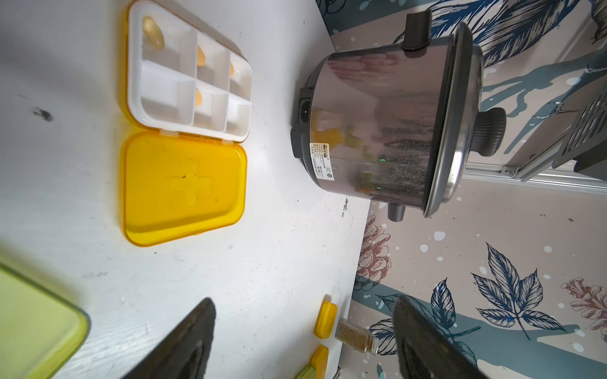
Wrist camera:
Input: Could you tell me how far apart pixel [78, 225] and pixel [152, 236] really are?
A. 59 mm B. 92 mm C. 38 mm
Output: C
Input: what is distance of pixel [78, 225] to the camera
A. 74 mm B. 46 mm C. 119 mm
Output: C
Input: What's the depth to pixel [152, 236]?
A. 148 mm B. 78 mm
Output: A
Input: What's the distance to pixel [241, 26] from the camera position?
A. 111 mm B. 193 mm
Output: B
